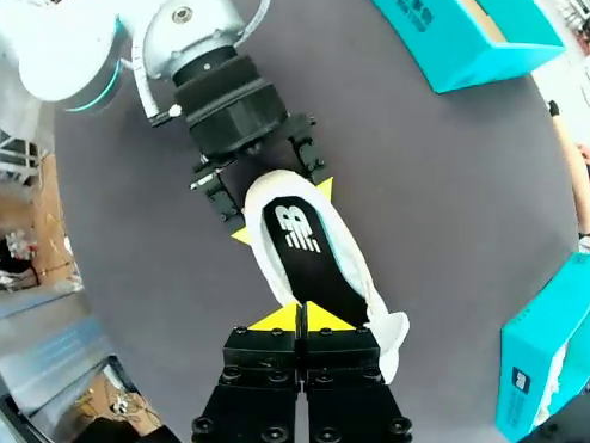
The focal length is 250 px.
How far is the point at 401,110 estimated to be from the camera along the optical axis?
0.971 feet

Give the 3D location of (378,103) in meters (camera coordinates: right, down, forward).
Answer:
(0.110, -0.157, 0.296)

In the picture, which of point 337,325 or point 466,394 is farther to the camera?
point 466,394

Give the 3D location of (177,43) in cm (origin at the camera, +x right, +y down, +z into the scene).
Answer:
(-9.4, -13.8, 14.5)

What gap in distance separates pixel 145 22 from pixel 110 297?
0.379 m

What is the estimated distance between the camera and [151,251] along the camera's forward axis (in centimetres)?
30.6

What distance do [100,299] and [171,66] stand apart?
0.371m

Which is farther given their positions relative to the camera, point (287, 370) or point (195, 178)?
point (195, 178)

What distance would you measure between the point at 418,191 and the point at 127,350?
0.514 m

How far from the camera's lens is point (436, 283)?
30.4 cm

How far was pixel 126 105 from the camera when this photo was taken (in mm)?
300

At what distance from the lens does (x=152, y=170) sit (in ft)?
0.993

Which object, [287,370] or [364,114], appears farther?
[364,114]

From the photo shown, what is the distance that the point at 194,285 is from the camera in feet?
1.007

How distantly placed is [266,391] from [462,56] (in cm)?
35.1

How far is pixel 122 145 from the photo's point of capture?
0.992 ft

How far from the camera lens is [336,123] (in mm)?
298
